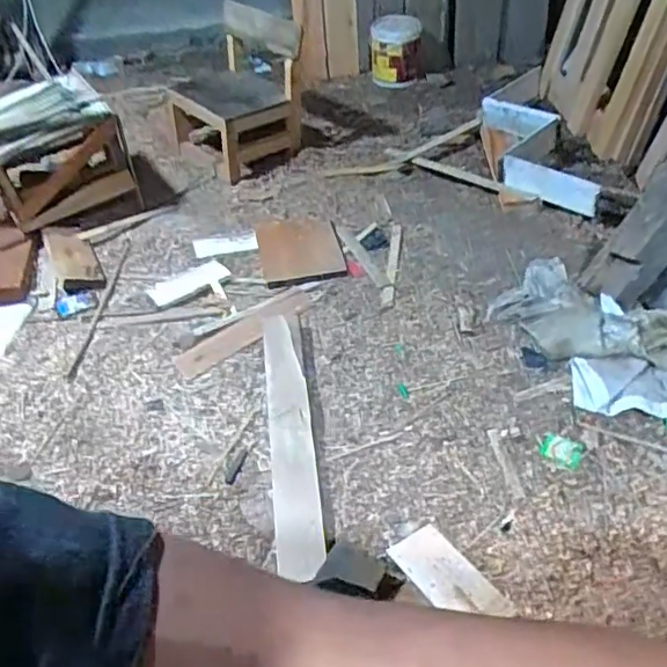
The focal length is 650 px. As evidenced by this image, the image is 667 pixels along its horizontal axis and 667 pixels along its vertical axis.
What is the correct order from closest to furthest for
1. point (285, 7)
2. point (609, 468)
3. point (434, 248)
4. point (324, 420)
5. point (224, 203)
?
point (609, 468) → point (324, 420) → point (434, 248) → point (224, 203) → point (285, 7)

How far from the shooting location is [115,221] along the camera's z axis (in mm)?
1774

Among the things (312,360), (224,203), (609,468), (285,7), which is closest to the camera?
(609,468)

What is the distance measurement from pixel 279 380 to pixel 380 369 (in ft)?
0.70

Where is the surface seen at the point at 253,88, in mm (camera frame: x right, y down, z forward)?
(-273, -832, 2210)

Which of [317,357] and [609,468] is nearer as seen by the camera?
[609,468]

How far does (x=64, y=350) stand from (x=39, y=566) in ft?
4.46

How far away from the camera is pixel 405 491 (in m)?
1.15

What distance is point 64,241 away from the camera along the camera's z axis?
1682mm

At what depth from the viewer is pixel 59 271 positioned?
1.62 m

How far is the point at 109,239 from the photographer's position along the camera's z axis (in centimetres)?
176.0

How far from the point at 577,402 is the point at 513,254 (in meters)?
0.54

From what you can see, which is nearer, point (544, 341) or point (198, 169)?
point (544, 341)

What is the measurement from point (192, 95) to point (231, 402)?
3.765 feet

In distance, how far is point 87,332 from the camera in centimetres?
151.1

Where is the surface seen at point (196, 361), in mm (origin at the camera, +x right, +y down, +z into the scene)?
(-298, 62, 1411)

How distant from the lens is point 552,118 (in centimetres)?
200.1

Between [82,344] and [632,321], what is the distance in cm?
119.8

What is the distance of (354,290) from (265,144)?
2.433 ft

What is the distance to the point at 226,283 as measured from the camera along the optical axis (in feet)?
5.35

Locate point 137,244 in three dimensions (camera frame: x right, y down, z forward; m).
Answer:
(-0.526, -0.238, 1.744)

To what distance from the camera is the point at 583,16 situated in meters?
2.13

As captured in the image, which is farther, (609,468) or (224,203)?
(224,203)
